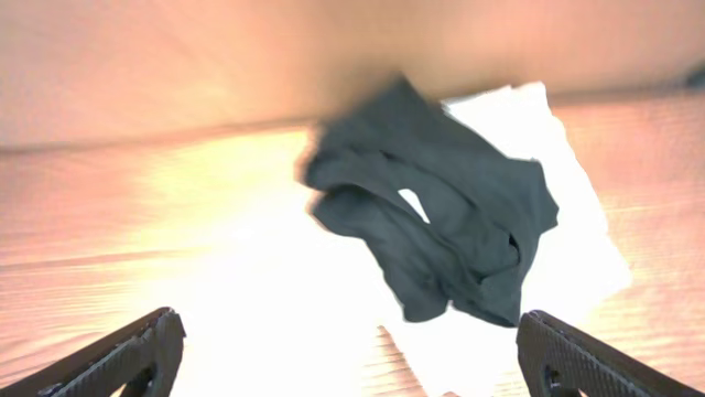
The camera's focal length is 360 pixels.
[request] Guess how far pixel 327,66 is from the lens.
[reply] Approximately 38.7cm.
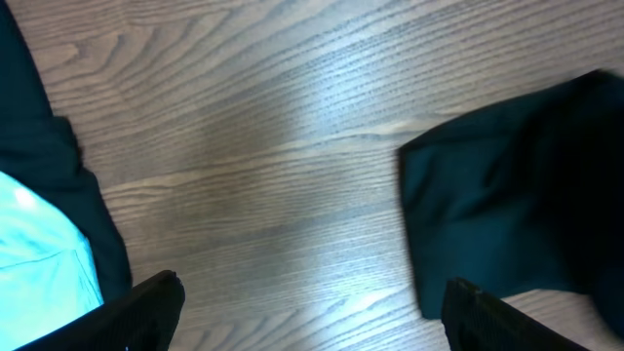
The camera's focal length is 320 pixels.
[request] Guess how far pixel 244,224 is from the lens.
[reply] Approximately 29.8cm.
